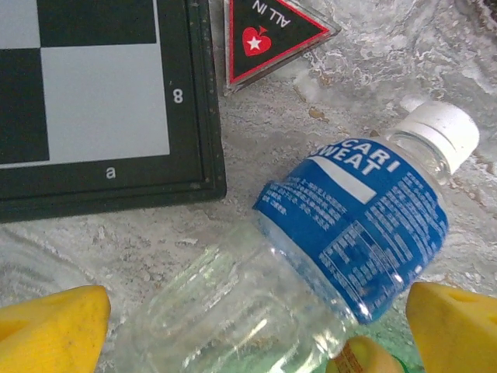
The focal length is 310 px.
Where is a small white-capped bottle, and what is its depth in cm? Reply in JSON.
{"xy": [340, 235], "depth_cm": 9.7}
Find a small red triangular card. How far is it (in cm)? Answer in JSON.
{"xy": [268, 31], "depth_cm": 15.1}
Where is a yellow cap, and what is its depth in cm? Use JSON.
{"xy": [361, 355], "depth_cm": 12.5}
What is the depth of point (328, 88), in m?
0.16
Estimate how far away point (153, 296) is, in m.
0.15
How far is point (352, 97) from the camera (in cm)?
16.4
